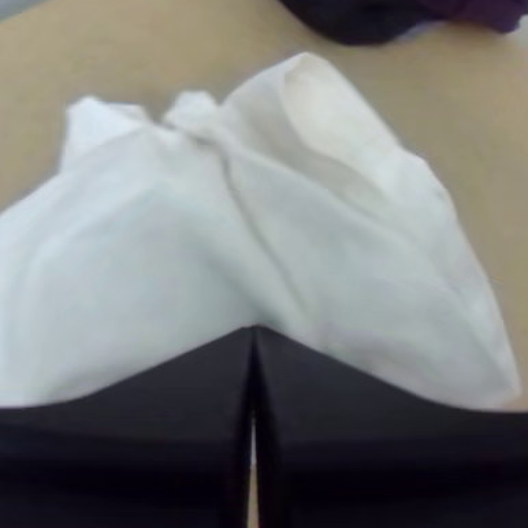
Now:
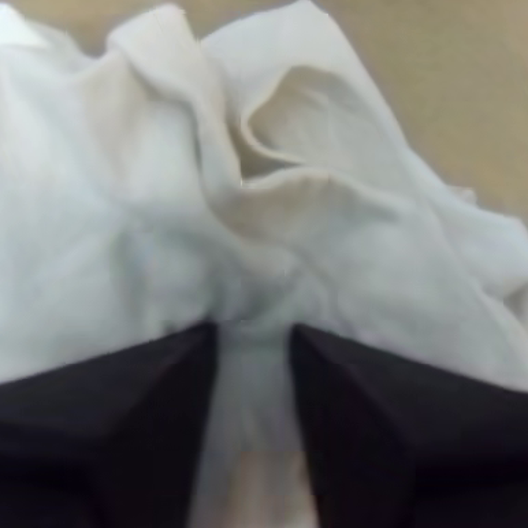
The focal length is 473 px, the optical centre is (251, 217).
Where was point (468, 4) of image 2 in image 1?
[452, 84]
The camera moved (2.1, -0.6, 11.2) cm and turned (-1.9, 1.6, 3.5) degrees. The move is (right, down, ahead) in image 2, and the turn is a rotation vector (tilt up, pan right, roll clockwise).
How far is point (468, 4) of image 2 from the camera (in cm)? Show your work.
Same point in image 1: (452, 84)
Lens distortion: too large to triangulate
Depth by eye ≈ 21.8 cm
